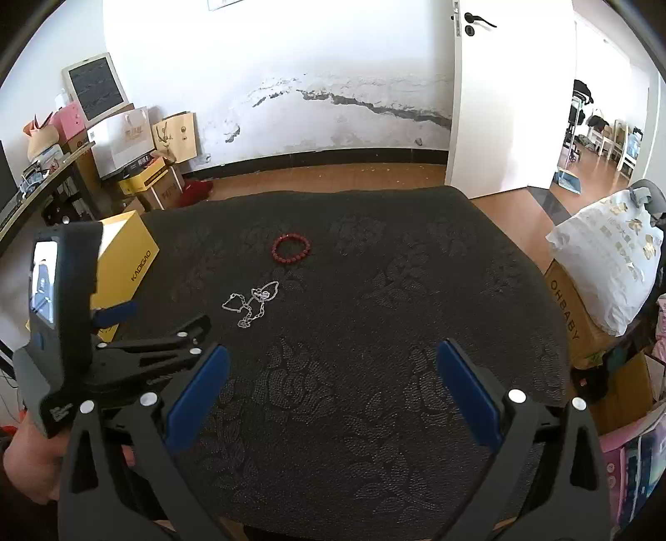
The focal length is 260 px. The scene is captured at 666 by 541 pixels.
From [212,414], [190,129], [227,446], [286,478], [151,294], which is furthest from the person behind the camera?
[190,129]

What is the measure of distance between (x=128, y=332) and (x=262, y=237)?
0.969 feet

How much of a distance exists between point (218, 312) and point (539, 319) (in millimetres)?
454

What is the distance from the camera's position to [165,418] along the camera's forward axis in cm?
5.5

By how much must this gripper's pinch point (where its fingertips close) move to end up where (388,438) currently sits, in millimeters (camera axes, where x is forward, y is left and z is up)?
(79, -52, -127)

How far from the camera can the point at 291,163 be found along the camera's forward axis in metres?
1.600

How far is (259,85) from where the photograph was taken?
1.197 meters

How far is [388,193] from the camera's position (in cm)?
49.0

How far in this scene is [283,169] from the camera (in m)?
1.632

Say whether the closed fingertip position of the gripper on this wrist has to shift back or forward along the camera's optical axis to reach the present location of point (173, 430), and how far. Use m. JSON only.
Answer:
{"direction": "back", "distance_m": 0.075}

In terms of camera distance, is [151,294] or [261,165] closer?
[151,294]

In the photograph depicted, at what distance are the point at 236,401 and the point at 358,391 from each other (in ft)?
0.449

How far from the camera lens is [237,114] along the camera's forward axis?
1.334m

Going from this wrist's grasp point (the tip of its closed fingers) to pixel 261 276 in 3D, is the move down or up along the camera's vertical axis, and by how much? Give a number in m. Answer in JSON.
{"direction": "up", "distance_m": 0.030}

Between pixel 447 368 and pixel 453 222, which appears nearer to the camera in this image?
pixel 447 368

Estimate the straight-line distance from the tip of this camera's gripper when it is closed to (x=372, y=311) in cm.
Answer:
18.8

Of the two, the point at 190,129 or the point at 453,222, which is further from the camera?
the point at 190,129

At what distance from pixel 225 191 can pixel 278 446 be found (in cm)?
165.4

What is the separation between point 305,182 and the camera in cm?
146.2

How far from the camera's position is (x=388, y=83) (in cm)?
116.5

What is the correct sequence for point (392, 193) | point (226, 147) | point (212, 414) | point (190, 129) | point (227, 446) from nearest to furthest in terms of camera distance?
point (227, 446)
point (212, 414)
point (392, 193)
point (190, 129)
point (226, 147)

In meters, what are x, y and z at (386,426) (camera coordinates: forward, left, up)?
(0.217, -0.052, -0.154)

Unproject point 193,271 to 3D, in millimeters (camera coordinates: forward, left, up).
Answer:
(391, 242, 2)

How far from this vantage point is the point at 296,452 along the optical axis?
0.676 feet

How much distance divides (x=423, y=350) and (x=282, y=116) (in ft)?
5.192

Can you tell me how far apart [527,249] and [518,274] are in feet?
2.931

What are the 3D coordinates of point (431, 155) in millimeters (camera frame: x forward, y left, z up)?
(1469, -637, 768)
